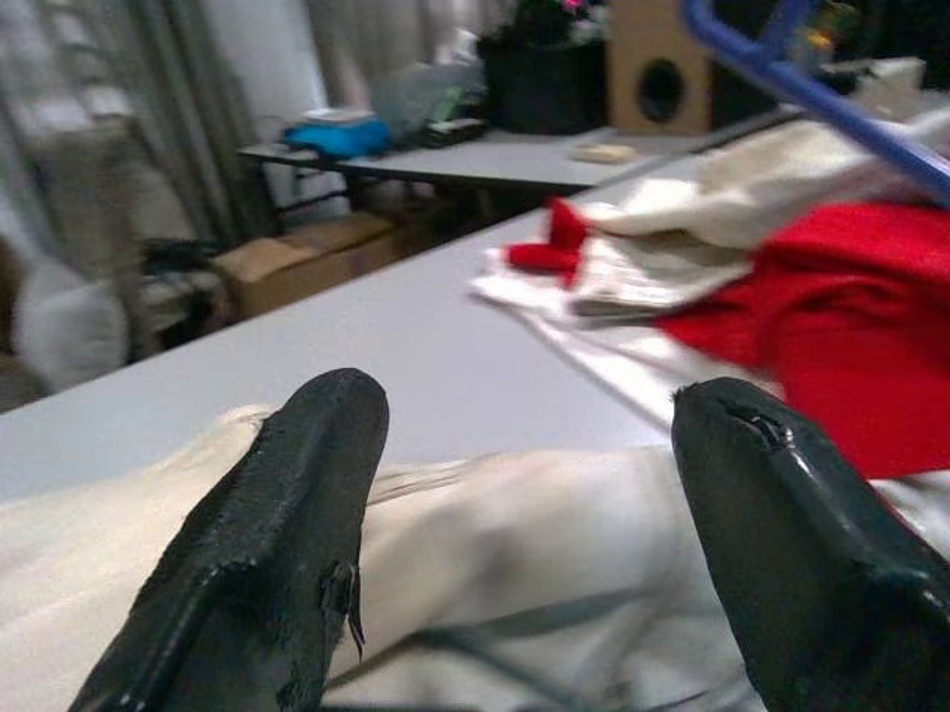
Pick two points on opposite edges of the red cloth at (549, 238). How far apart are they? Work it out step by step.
Actual span ≈ 7.0 cm
Opposite edges: (538, 270), (563, 201)
Span in the image = √((563 − 538)² + (270 − 201)²) = 73 px
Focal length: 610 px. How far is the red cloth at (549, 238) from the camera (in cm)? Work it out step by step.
Depth = focal length × actual span ÷ span in the image = 610 × 7.0 ÷ 73 = 58.5 cm
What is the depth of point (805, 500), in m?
0.065
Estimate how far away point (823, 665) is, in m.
0.063
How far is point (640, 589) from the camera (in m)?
0.183
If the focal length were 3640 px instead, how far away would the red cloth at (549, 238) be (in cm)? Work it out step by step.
Depth = focal length × actual span ÷ span in the image = 3640 × 7.0 ÷ 73 = 349.0 cm
